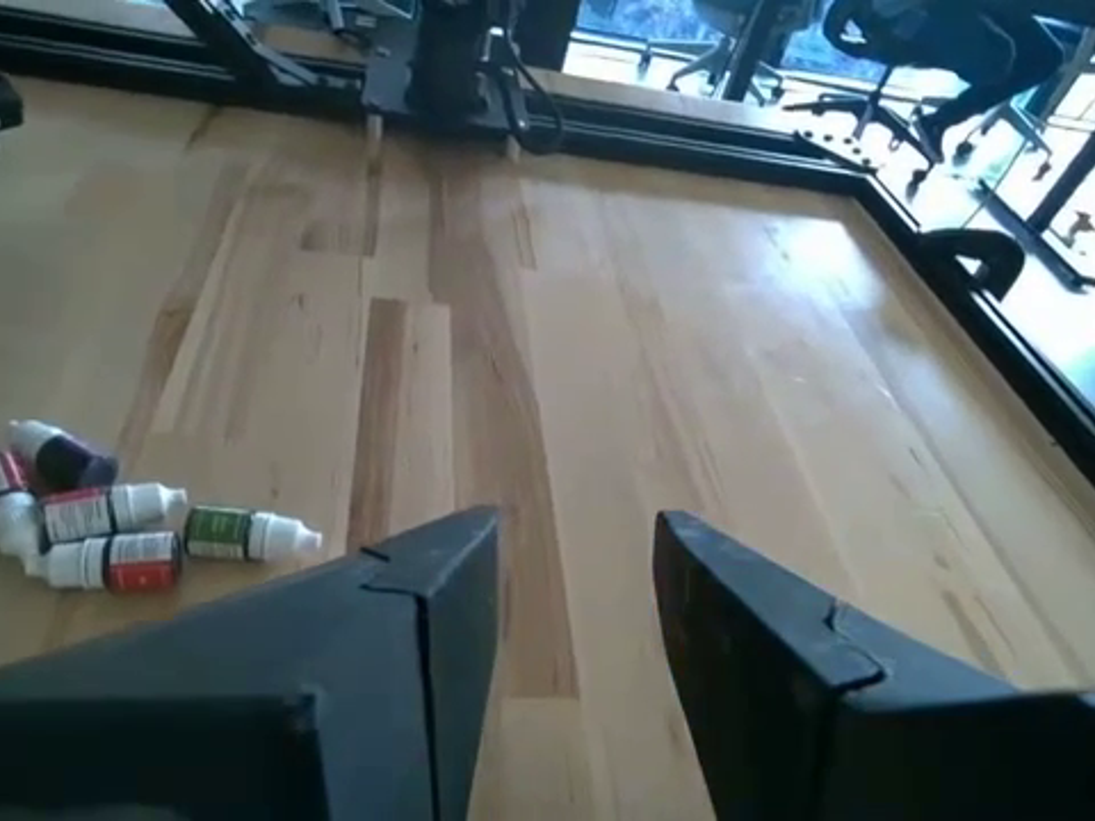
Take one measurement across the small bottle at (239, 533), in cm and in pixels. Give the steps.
True size ~ 4.9 cm
Edge pixels: (186, 530), (320, 540)
Size in the image = sqrt((320 - 186)**2 + (540 - 530)**2) = 134 px
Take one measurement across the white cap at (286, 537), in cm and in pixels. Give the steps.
True size ~ 2.2 cm
Edge pixels: (263, 537), (320, 537)
Size in the image = 320 - 263 = 57 px
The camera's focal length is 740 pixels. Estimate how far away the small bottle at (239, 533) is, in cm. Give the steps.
Depth = focal length * true size / size in the image = 740 * 4.9 / 134 = 27.1 cm
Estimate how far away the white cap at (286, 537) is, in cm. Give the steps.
Depth = focal length * true size / size in the image = 740 * 2.2 / 57 = 28.6 cm
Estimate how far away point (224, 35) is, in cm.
52.3
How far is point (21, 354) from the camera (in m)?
0.338
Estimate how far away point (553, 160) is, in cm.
59.0
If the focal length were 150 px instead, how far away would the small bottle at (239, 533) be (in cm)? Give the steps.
Depth = focal length * true size / size in the image = 150 * 4.9 / 134 = 5.5 cm
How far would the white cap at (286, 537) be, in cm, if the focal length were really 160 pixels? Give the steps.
Depth = focal length * true size / size in the image = 160 * 2.2 / 57 = 6.2 cm
